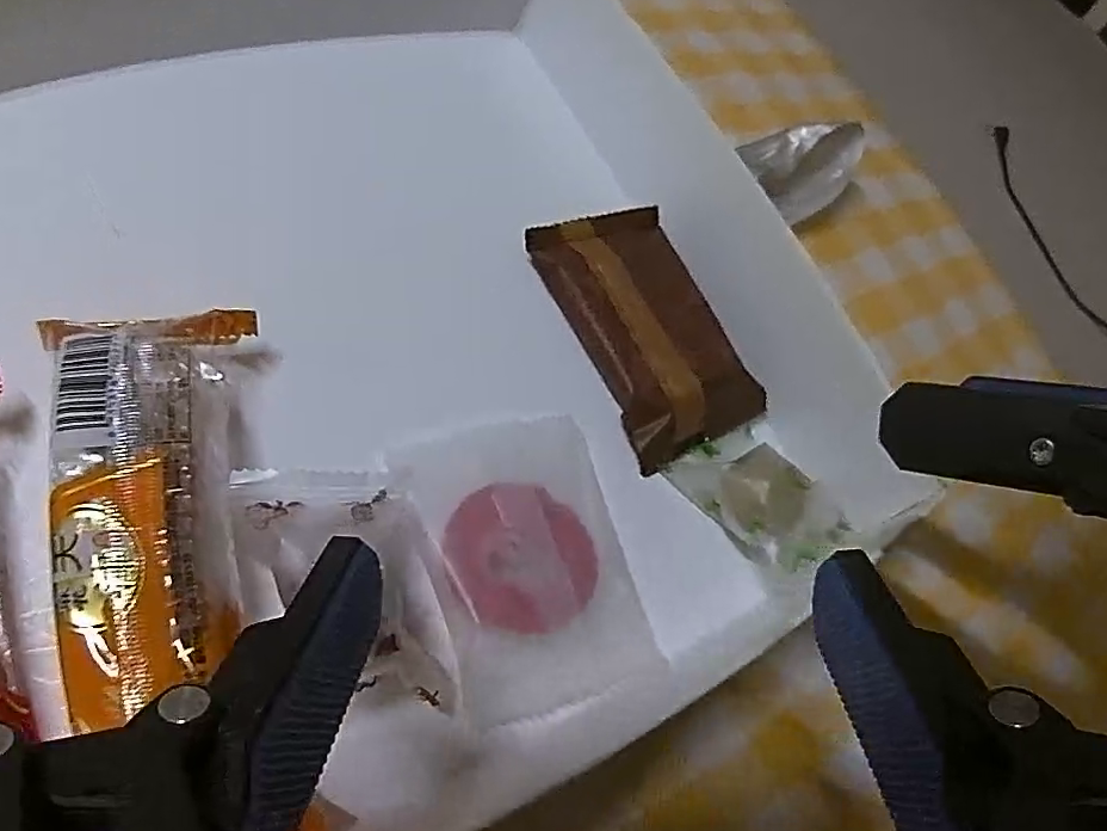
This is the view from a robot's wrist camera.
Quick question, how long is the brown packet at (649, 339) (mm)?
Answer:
77 mm
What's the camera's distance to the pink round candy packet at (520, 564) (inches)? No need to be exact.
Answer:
7 in
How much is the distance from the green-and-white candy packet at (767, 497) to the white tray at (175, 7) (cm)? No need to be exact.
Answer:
22 cm
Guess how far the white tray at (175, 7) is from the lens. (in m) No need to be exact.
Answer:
0.18 m
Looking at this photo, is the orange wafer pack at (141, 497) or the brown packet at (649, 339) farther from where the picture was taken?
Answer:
the brown packet
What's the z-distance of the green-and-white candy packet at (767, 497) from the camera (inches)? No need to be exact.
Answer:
8 in
